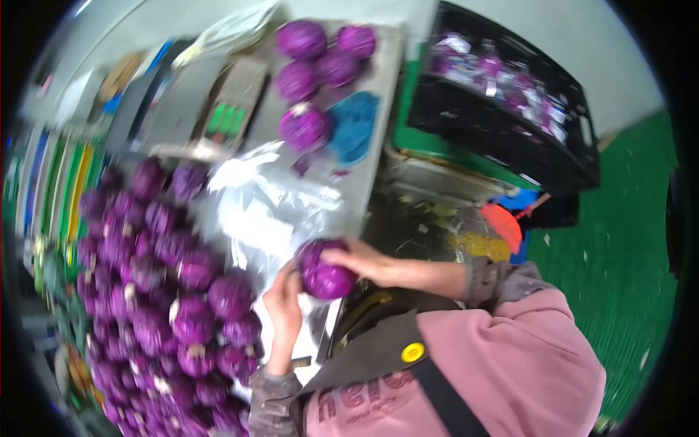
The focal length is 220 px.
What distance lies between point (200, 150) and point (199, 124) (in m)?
0.071

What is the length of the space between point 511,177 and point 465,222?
0.640 metres

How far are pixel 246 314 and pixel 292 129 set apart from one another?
1.360ft

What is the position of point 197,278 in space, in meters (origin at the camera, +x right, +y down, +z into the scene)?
(-0.325, 0.122, 0.411)

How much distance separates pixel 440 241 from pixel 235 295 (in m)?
1.104

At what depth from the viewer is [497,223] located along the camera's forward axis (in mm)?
1110

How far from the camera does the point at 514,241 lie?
108.5 cm

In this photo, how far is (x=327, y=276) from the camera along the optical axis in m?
0.323

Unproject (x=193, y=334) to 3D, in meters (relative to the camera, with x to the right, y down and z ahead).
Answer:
(-0.304, 0.225, 0.339)

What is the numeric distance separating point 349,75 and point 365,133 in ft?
0.520

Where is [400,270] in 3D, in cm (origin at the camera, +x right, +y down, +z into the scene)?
(8.5, 6.8, 31.5)

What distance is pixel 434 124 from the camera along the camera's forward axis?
0.506m

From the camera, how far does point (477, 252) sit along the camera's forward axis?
3.897 feet

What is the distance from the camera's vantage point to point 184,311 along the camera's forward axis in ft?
1.123

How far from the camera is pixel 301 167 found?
0.506 metres

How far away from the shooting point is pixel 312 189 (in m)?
0.513

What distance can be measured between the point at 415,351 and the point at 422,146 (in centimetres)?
64.0

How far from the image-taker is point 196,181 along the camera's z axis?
482 millimetres
